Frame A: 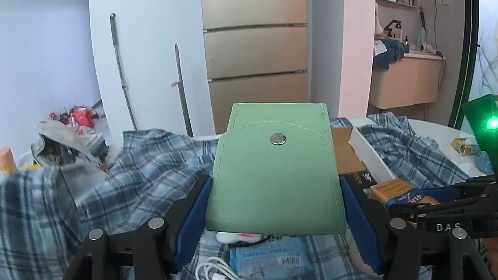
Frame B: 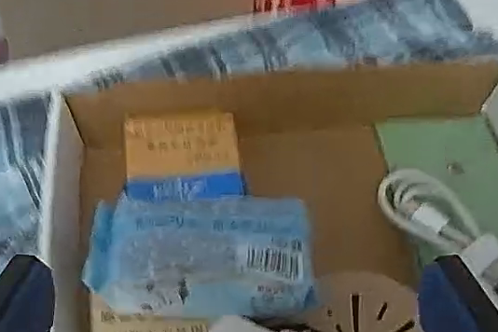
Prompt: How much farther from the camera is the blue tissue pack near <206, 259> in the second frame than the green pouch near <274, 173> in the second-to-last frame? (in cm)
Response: 8.0 cm.

